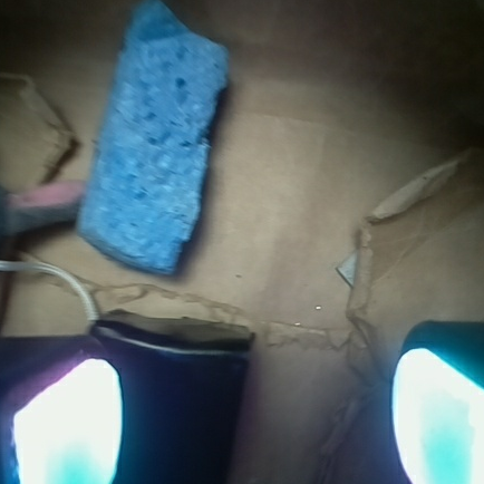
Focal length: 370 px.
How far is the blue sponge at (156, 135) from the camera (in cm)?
9.5
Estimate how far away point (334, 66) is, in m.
0.116
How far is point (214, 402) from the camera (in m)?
0.084
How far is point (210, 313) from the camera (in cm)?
10.8
